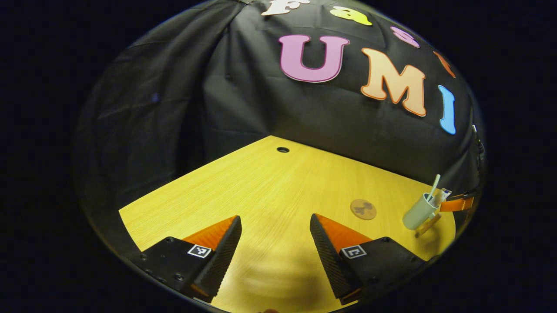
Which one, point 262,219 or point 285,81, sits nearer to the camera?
point 262,219

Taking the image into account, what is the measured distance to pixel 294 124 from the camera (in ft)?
2.12

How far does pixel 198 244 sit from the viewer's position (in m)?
0.07

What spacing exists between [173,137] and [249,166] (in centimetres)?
48.4

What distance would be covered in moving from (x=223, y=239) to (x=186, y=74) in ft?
2.58

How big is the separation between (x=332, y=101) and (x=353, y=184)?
396mm

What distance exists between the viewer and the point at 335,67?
0.42 m

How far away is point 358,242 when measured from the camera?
0.251 feet

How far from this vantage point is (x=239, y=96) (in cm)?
62.2

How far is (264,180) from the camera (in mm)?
361

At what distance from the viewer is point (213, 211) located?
0.762ft

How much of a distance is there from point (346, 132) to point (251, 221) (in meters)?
0.55

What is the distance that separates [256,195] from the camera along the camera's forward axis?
302 mm

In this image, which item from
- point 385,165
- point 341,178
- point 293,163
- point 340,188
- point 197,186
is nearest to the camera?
point 197,186

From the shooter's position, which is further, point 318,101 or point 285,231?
point 318,101

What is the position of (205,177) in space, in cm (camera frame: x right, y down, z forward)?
(-19.1, 5.2, 32.6)

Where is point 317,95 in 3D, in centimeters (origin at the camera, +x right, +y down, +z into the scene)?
(17.1, -31.7, 53.2)

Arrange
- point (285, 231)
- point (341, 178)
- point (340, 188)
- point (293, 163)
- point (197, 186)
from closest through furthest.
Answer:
point (285, 231)
point (197, 186)
point (340, 188)
point (341, 178)
point (293, 163)

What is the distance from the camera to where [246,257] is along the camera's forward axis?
158 mm

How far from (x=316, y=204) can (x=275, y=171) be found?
17.0cm

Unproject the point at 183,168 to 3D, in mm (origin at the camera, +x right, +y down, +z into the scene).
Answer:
(-538, 55, 654)

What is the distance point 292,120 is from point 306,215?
513 mm
